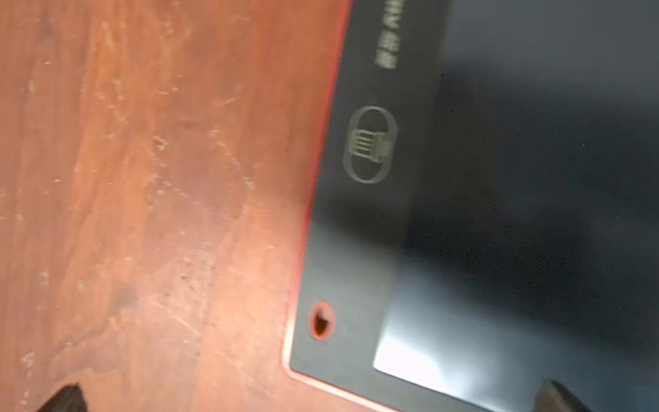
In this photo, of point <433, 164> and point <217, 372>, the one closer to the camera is point <433, 164>.
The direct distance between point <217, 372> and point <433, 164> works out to 9.3 cm.
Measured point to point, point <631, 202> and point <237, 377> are 12.3 cm apart.
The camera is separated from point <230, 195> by 15.2 cm.
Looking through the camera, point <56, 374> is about 18.1 cm away.
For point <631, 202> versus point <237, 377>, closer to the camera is point <631, 202>.
